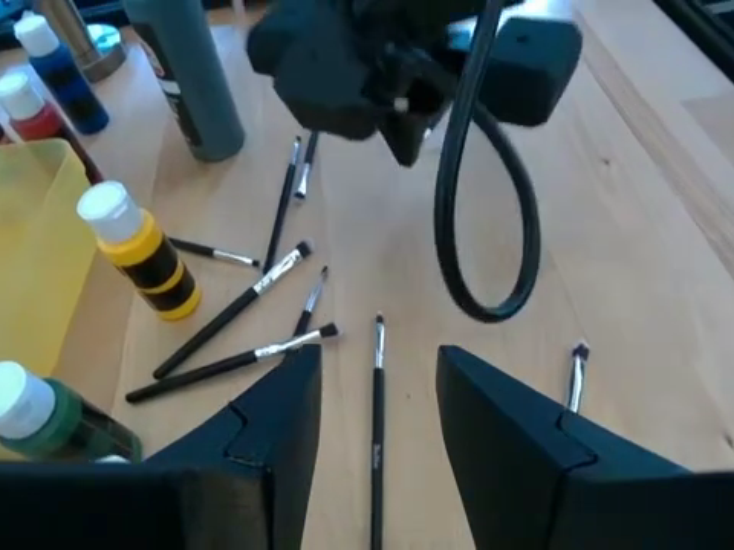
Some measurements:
The camera depth at the single brush at pixel (376, 388) is 27.7 cm.
Weighing the surface at (246, 382) against the surface at (159, 197) for camera distance, the nearer is the surface at (246, 382).
The range offset of the surface at (702, 92) beyond the surface at (470, 485) is 31.7 cm.
For the surface at (589, 472) versus the scattered brushes at pixel (246, 356), closer to the camera is the surface at (589, 472).
The estimated distance from the yellow-and-black small bottle at pixel (138, 249) to the single brush at pixel (376, 388) is 15.3 cm.
The scattered brushes at pixel (246, 356) and the surface at (589, 472) sit about 25.3 cm from each other.
